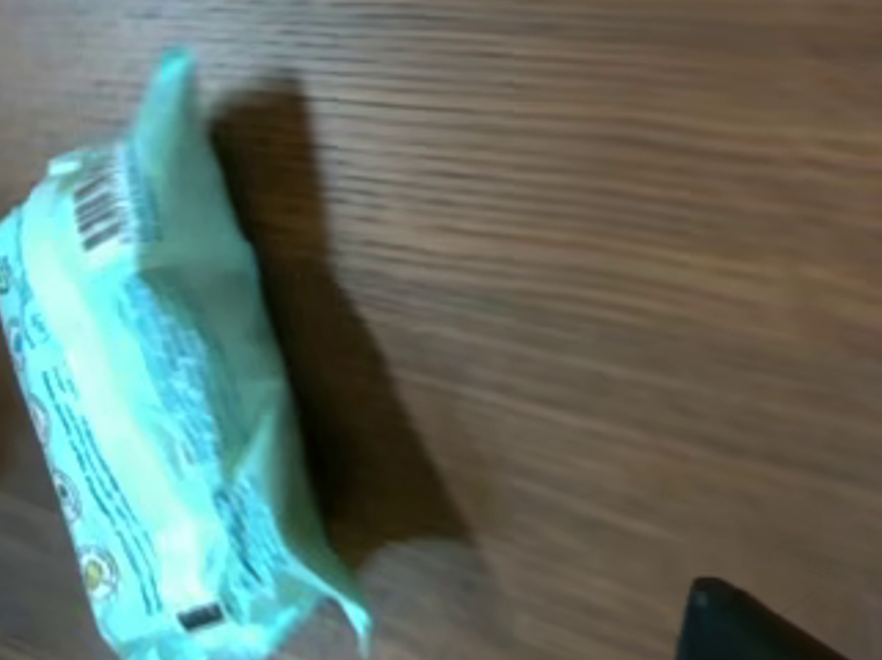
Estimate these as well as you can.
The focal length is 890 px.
**For alignment with the pale green wipes pack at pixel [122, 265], what lateral step should the arm take?
a. right by 42 mm
b. left by 42 mm**
b

**Distance of the pale green wipes pack from the lens?
a. 178 mm
b. 827 mm
c. 384 mm**
a

**In the gripper's own coordinates, how far up or down is the pale green wipes pack from its approach axis, in mm?**
Up by 2 mm

